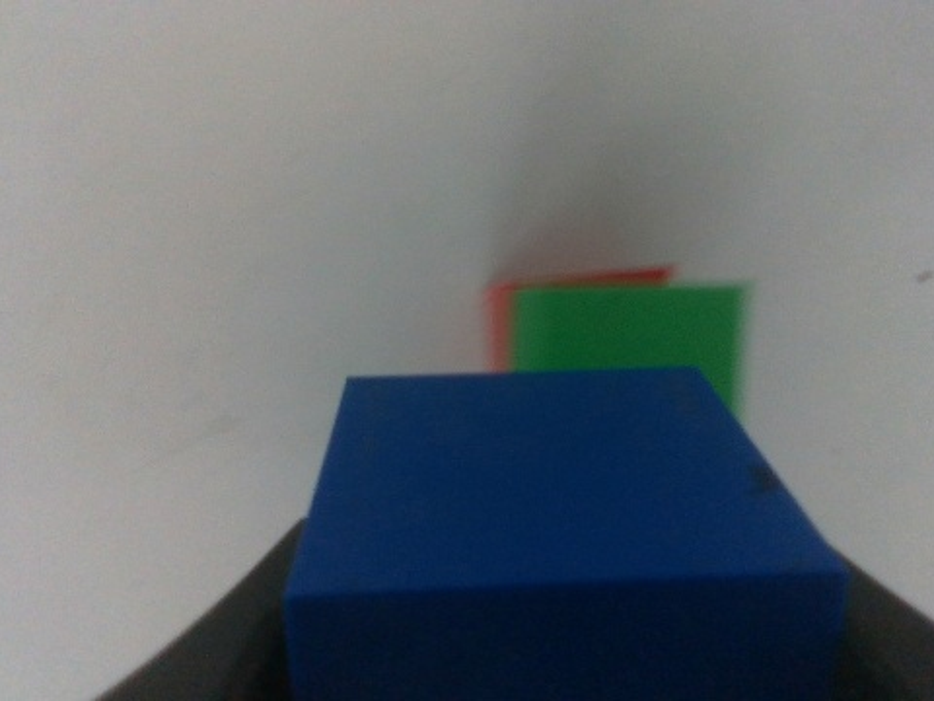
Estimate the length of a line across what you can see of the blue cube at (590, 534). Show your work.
Actual size: about 6.1 cm
Opposite edges: (304, 534), (818, 534)
Size in pixels = 818 - 304 = 514 px
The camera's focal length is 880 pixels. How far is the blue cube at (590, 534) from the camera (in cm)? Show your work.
Depth = focal length * actual size / size in pixels = 880 * 6.1 / 514 = 10.4 cm
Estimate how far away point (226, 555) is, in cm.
28.7
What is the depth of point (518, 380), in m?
0.149
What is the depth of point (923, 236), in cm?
29.7
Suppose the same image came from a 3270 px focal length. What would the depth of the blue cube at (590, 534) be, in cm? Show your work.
Depth = focal length * actual size / size in pixels = 3270 * 6.1 / 514 = 38.8 cm
